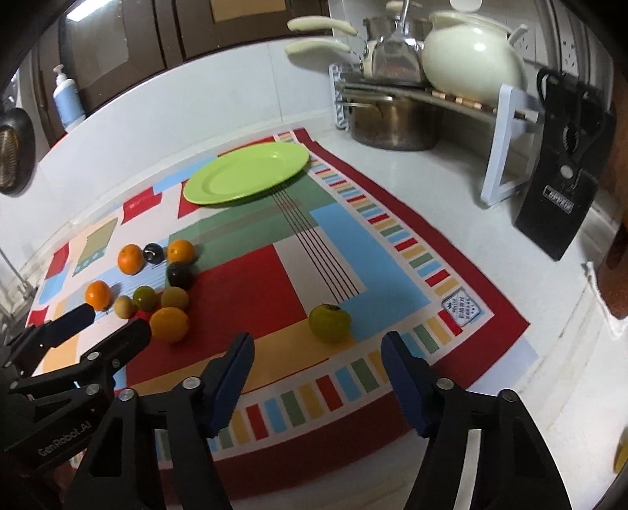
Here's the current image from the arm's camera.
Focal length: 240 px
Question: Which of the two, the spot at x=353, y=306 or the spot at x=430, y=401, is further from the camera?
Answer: The spot at x=353, y=306.

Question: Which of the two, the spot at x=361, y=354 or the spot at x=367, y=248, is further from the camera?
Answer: The spot at x=367, y=248.

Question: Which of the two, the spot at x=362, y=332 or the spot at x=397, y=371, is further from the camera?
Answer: The spot at x=362, y=332.

